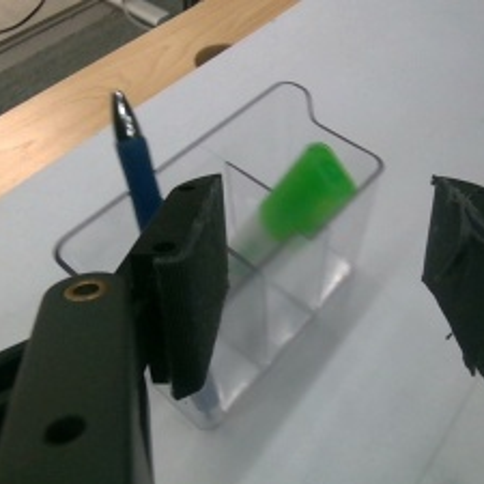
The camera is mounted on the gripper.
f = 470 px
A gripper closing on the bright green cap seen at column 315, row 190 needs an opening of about 0.9 in.
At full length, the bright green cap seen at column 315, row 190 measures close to 1.4 in.
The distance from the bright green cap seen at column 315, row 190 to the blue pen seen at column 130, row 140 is 2.6 in.
